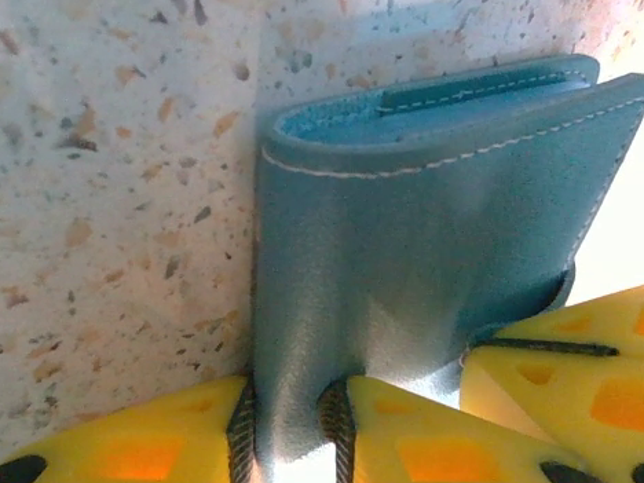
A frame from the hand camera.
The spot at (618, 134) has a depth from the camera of 91 millimeters.
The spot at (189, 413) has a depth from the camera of 74 millimeters.
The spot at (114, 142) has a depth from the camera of 57 millimeters.
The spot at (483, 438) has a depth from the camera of 70 millimeters.
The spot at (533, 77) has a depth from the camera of 97 millimeters.
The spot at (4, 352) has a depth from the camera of 60 millimeters.
